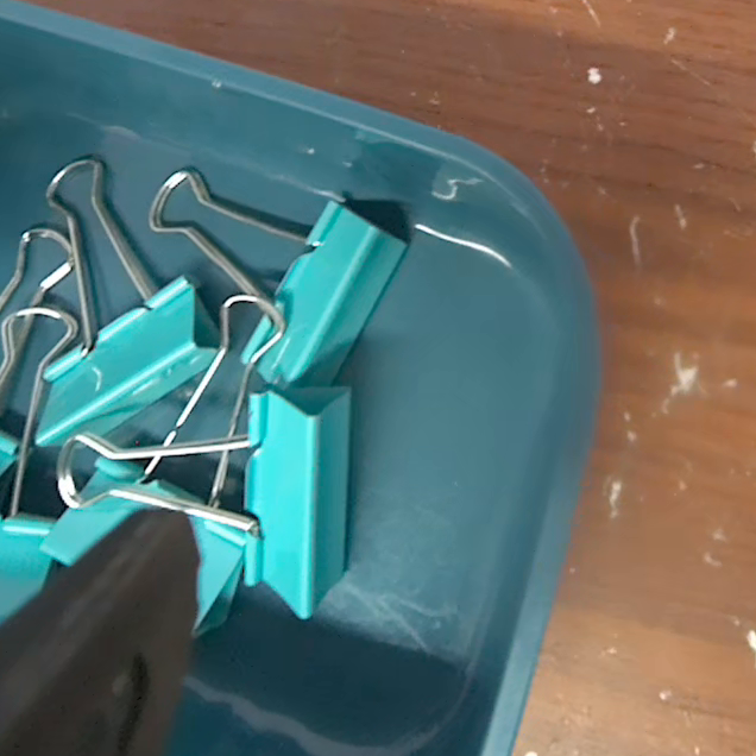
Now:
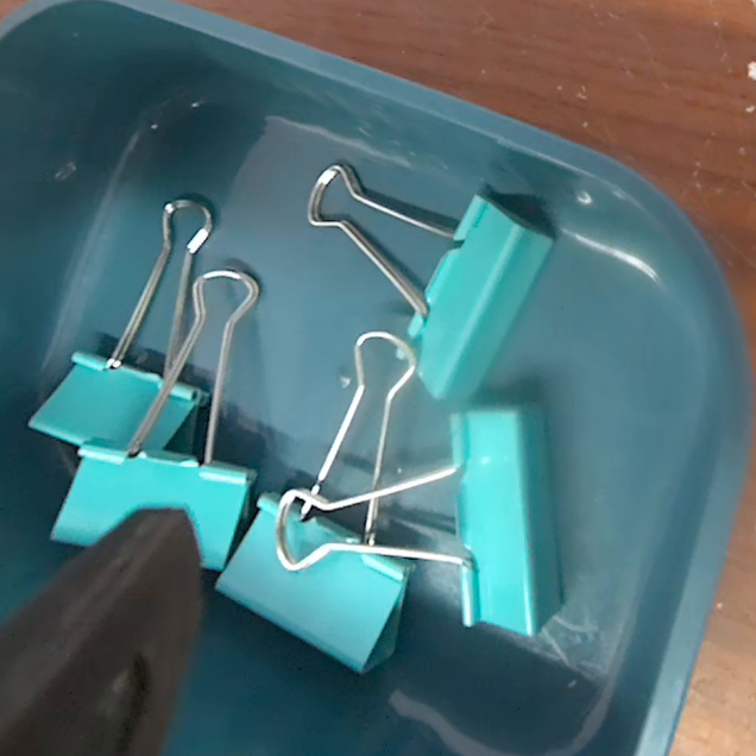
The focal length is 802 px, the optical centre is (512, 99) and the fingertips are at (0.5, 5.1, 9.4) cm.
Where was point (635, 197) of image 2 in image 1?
[506, 185]
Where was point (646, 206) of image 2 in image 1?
[515, 193]
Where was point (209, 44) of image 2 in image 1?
[49, 45]
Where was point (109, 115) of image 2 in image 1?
out of view
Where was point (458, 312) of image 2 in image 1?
[310, 313]
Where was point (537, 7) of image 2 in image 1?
[390, 18]
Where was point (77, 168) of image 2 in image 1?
out of view
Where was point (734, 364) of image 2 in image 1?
[586, 342]
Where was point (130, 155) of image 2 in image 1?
out of view
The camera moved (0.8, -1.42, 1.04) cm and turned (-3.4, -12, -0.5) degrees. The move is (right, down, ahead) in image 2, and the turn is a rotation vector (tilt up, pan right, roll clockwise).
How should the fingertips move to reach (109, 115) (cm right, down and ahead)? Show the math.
Same point in image 1: out of view, so can't triangulate
Depth ≈ 28.1 cm
Right of the camera = (x - centre x) · depth / focal length = (109 - 512) · 28.1 / 802 = -14.1 cm
Down from the camera = (y - centre y) · depth / focal length = (115 - 99) · 28.1 / 802 = 0.6 cm
Offset = (right, down, depth) - fingertips = (-14.1, 0.6, 28.1) - (0.5, 5.1, 9.4) = (-14.6, -4.5, 18.7) cm
Between the fingers? no
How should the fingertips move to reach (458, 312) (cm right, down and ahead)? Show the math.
Same point in image 1: (310, 313)
Lens distortion: small
Corrected for the turn = (310, 313) rotated by (3.4, 12, 0.5) degrees = (482, 256)
Parallax in y = 256 - 312 = -56 px
Pixels from centre = 256 - 99 = 157 px
Depth = (focal length · move down - pixels from centre · move ahead) / parallax = (802 · (-1.42) - 157 · 1.04) / (-56) = (-1138.84 - 163.28) / (-56) = -1302.12 / (-56) = 23.3 cm
Right of the camera ≈ -1.6 cm
Down from the camera ≈ 5.8 cm
Offset = (right, down, depth) - fingertips = (-1.6, 5.8, 23.3) - (0.5, 5.1, 9.4) = (-2.1, 0.7, 13.9) cm
Between the fingers? no
